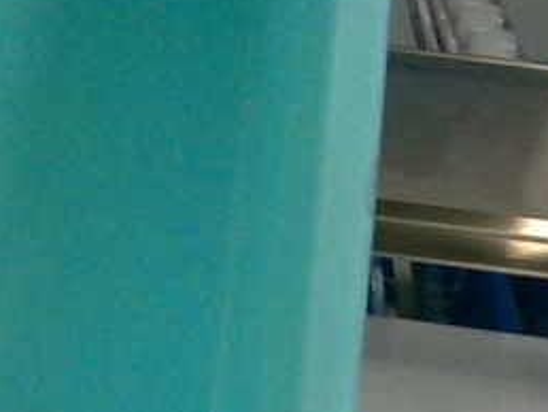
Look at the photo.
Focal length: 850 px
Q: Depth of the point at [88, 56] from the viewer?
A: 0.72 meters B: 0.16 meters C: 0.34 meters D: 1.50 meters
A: B
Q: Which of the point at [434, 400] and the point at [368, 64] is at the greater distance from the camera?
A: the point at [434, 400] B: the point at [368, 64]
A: A
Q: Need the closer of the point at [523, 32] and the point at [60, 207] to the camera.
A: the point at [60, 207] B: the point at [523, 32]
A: A
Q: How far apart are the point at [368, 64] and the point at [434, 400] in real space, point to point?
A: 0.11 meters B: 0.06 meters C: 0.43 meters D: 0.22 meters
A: C
